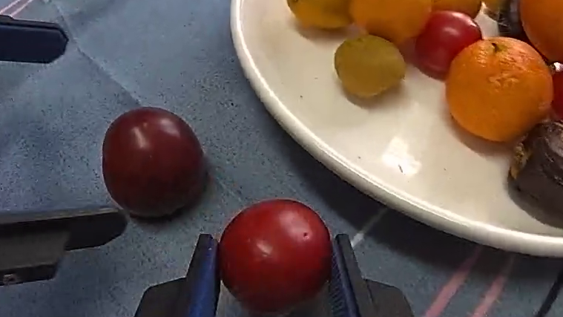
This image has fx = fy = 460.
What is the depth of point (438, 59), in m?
0.188
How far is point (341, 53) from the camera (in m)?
0.186
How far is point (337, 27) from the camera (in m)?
0.210
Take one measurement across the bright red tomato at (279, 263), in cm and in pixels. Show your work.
True span ≈ 3.0 cm
Edges: (248, 206), (301, 303)
Span in pixels = √((301 - 248)² + (303 - 206)²) = 111 px
